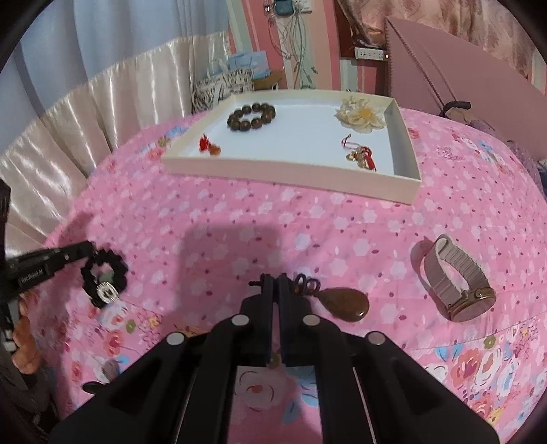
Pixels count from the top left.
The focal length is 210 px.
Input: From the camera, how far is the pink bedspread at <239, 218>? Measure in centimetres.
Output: Roughly 21.1 cm.
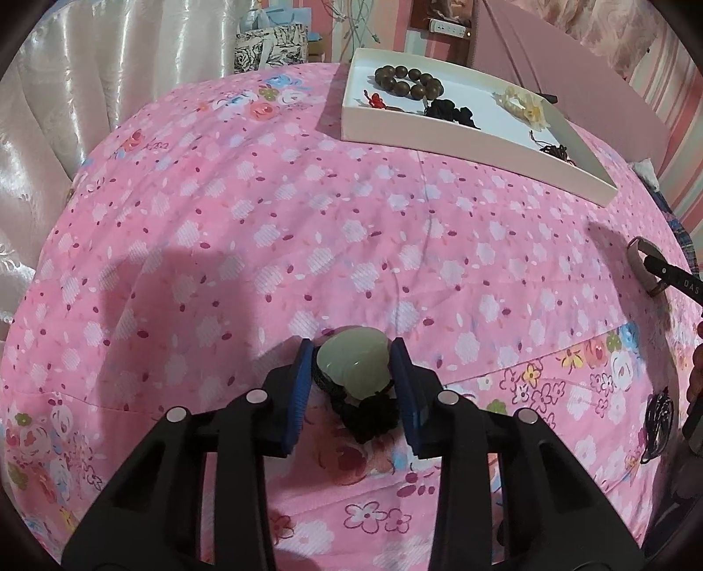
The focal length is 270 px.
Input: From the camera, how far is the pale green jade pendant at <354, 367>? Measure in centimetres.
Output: Roughly 11.0 cm.
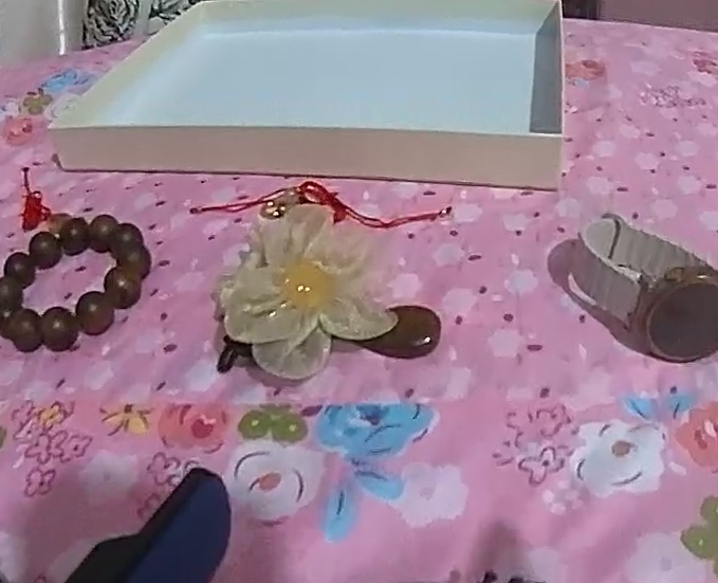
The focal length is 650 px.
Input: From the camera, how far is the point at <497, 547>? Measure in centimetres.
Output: Roughly 19.3 cm.
